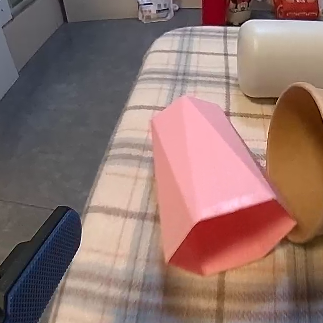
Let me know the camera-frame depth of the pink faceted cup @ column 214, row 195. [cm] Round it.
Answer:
It's about 13 cm away.
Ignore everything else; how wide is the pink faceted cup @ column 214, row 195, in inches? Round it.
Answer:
Close to 2 in.
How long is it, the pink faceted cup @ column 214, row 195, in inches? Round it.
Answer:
About 4 in.
